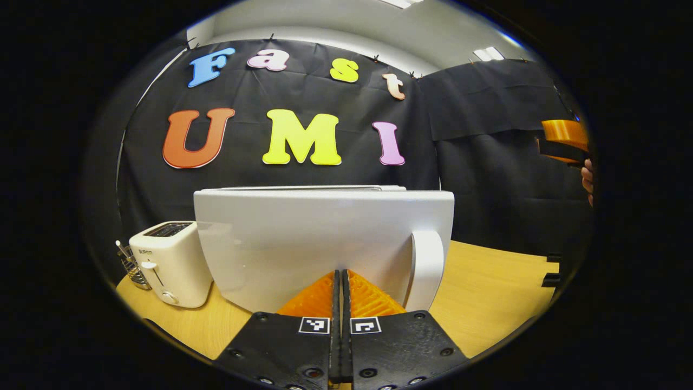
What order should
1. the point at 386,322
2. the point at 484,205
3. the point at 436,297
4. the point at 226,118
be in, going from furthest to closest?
1. the point at 484,205
2. the point at 226,118
3. the point at 436,297
4. the point at 386,322

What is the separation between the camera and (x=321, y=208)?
5.47 inches

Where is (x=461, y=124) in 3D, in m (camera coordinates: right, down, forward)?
(0.791, -0.562, 0.875)

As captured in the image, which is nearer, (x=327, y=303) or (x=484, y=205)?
(x=327, y=303)

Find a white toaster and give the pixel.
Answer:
(170, 262)

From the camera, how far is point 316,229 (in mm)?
141

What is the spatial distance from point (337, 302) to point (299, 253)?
2.69 inches

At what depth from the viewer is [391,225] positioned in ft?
0.449

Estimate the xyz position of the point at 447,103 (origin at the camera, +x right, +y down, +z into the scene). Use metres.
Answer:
(0.755, -0.786, 0.915)

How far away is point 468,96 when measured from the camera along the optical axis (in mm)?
774

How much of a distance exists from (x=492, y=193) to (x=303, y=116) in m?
1.161

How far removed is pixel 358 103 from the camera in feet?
2.663

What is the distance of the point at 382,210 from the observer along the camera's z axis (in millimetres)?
136

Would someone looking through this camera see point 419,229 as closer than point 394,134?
Yes

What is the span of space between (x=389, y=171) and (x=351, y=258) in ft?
2.636

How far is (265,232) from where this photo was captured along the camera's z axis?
147 millimetres

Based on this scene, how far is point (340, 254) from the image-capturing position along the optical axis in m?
0.142

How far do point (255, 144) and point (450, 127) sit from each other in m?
1.179

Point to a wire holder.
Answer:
(132,267)
